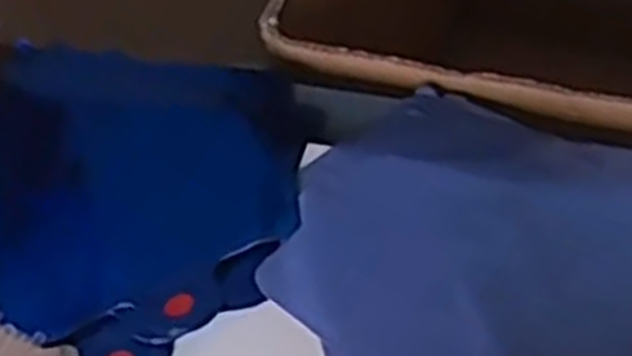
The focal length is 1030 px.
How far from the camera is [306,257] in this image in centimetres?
57.1

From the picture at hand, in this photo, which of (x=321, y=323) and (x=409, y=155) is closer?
(x=321, y=323)

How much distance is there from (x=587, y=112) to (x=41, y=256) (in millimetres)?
354

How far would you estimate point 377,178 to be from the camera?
60.9 cm

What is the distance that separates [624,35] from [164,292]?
32.50 inches

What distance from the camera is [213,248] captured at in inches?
23.38

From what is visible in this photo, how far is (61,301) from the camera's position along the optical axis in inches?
22.49

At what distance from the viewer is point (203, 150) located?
0.635 m

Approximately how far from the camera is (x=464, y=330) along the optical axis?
531 mm

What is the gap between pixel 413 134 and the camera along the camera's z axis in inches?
25.19

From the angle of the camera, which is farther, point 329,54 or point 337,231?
point 329,54

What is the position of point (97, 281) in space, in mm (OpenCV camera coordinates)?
(-120, 58, 581)

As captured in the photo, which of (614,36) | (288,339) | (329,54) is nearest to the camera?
(288,339)

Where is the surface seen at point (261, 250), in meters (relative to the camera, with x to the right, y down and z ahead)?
(-0.030, 0.041, 0.581)

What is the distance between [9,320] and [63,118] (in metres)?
0.157

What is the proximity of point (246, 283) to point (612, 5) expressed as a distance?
777mm

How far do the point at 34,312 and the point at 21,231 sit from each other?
63mm

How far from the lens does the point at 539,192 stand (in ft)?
1.921

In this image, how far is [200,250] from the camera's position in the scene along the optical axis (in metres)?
0.591

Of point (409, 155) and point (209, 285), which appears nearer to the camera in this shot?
point (209, 285)

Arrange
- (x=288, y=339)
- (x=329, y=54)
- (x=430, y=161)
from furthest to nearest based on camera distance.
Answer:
(x=329, y=54)
(x=430, y=161)
(x=288, y=339)

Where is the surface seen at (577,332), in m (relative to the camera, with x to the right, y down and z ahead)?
(0.137, 0.081, 0.526)

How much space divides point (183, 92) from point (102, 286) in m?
0.157
